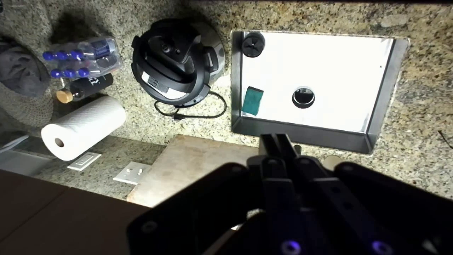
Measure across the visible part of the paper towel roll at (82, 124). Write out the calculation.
Physical span ≈ 15.2 cm
Opposite edges: (75, 110), (93, 144)
Span in pixels = √((93 - 75)² + (144 - 110)²) = 38 px
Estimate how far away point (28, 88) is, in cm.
100.5
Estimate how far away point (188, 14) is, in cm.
88.3
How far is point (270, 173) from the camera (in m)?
0.118
